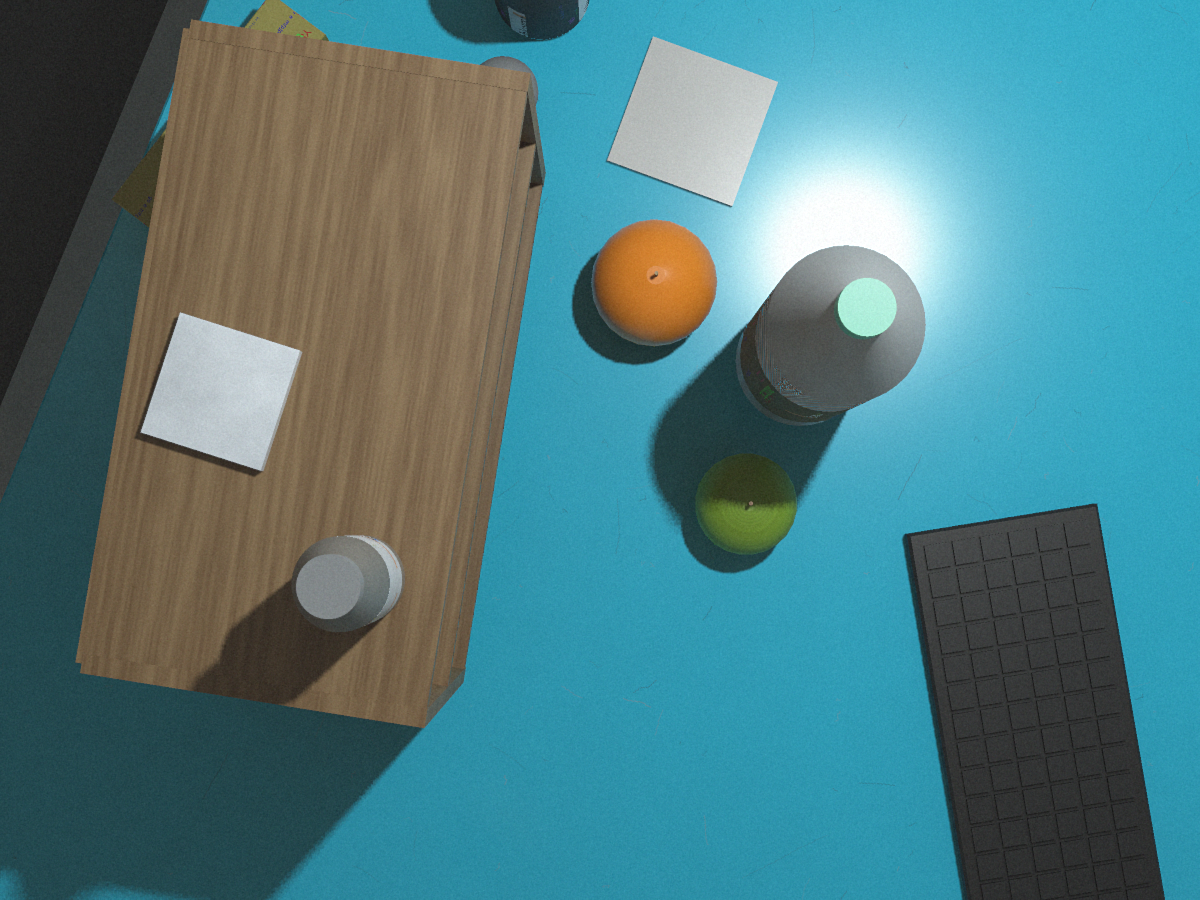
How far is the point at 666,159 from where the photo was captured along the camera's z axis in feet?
4.078

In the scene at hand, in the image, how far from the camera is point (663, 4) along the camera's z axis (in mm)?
1251

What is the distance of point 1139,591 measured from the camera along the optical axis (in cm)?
123.5

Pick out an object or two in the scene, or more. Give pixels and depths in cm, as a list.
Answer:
- tile (221, 391): 95.6 cm

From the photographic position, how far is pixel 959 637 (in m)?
1.217

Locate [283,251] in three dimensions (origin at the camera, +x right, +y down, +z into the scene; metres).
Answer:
(-0.168, -0.105, 0.967)

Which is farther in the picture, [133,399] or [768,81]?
[768,81]

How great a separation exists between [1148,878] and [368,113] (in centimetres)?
71.5

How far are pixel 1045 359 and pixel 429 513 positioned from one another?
19.38 inches

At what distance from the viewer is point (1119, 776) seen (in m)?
1.213

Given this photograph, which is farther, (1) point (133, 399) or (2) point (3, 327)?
(2) point (3, 327)

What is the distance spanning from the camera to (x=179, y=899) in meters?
1.226

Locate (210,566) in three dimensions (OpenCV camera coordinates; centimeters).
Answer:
(-20.5, 6.1, 96.0)

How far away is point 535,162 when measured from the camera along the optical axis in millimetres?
1163

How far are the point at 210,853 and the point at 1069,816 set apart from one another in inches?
22.68

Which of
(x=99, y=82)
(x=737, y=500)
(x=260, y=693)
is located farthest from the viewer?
(x=99, y=82)

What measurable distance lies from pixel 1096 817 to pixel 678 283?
17.78 inches

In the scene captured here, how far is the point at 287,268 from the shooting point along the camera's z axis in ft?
3.172
